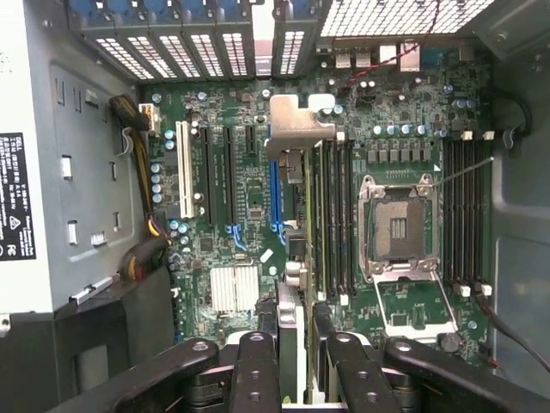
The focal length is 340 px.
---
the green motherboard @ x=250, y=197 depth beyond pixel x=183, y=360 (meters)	0.225
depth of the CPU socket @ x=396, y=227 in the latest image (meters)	0.321
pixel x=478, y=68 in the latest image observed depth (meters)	0.315
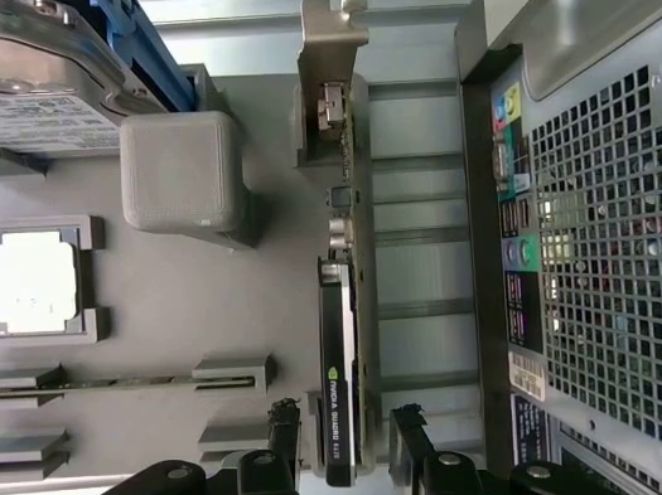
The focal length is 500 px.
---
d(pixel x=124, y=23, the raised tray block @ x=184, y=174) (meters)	0.050
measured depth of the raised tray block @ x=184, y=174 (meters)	0.124
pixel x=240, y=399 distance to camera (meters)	0.260
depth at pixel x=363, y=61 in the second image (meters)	0.273
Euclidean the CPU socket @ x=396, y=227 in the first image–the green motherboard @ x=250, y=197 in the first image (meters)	0.141
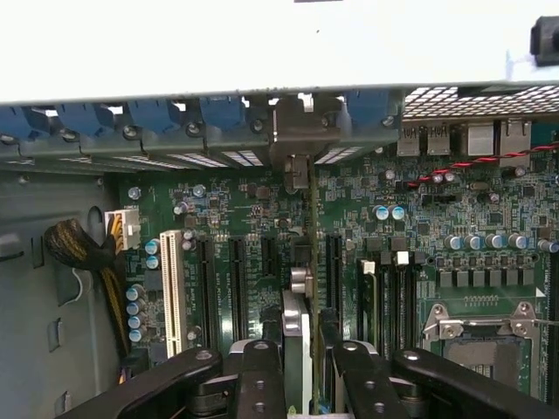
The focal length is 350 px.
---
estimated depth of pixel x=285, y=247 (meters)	0.220
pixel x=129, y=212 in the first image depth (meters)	0.283
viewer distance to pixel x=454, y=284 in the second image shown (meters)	0.273
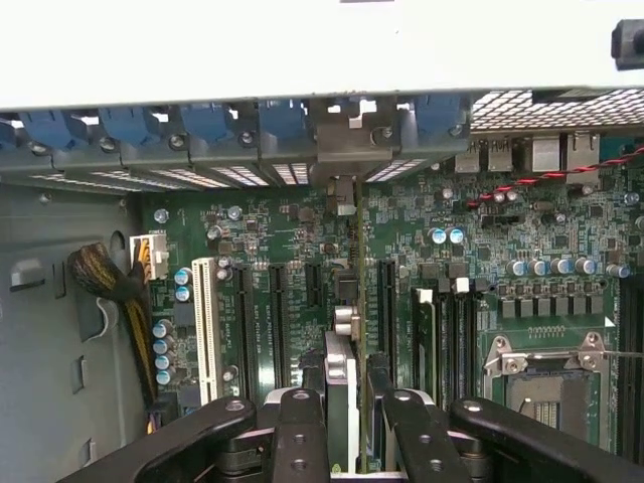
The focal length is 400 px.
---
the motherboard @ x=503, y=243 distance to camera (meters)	0.229
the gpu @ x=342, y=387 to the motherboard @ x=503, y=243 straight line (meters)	0.150
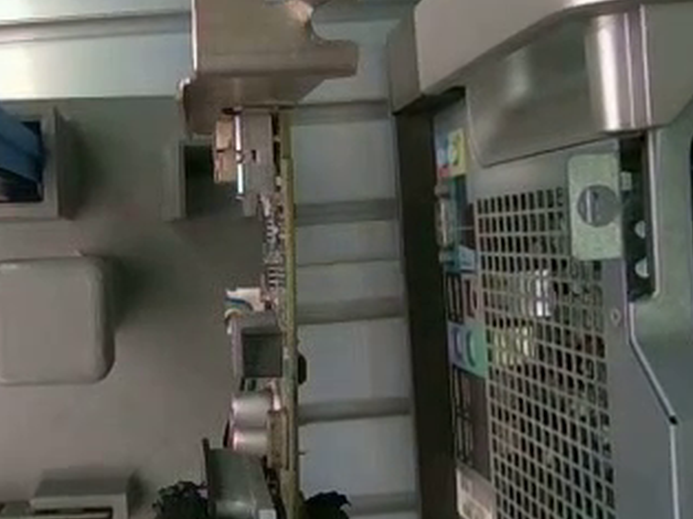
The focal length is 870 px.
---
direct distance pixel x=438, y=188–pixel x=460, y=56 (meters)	0.080
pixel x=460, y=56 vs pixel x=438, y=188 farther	pixel x=438, y=188
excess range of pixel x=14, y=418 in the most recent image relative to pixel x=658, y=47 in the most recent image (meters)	0.130
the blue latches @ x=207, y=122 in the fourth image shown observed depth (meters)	0.102
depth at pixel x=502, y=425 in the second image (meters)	0.254
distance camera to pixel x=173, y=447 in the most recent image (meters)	0.336
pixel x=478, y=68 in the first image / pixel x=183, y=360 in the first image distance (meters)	0.356
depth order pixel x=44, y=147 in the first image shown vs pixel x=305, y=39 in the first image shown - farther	pixel x=305, y=39 in the first image shown
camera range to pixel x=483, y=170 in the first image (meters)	0.320
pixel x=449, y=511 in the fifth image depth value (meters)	0.344
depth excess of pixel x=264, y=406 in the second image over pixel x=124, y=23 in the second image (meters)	0.123
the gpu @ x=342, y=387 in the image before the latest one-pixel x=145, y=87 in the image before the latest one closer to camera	pixel x=145, y=87 in the image before the latest one
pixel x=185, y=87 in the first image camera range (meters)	0.308
